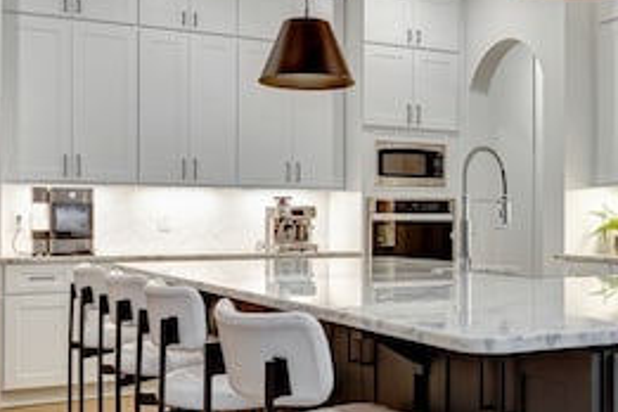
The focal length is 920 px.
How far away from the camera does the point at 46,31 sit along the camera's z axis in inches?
236

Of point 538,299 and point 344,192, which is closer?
point 538,299

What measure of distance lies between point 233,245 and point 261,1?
1.73m

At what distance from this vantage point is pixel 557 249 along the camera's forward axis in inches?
224

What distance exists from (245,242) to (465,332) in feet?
17.2

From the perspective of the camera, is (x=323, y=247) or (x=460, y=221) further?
(x=323, y=247)

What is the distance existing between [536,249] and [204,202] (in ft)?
7.69

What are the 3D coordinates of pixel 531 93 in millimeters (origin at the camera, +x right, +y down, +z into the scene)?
(1763, -892, 7135)

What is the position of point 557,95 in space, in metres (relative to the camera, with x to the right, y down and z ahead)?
(1.58, -0.70, 5.70)

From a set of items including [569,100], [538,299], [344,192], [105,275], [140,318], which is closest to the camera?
[538,299]

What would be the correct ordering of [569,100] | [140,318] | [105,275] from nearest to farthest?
[140,318] → [105,275] → [569,100]

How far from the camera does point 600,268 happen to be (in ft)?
17.5

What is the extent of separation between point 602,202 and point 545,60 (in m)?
1.00

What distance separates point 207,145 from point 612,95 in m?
2.70

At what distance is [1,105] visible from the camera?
5.83 m

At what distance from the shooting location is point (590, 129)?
5727 mm

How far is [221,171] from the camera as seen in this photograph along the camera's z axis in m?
6.40

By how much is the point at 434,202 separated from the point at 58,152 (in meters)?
2.58

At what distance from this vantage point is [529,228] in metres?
6.90

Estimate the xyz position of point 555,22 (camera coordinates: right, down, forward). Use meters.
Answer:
(1.57, -1.17, 5.75)

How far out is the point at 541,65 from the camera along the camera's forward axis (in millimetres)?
5914

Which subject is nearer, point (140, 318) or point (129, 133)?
point (140, 318)

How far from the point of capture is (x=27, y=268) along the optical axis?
5566mm
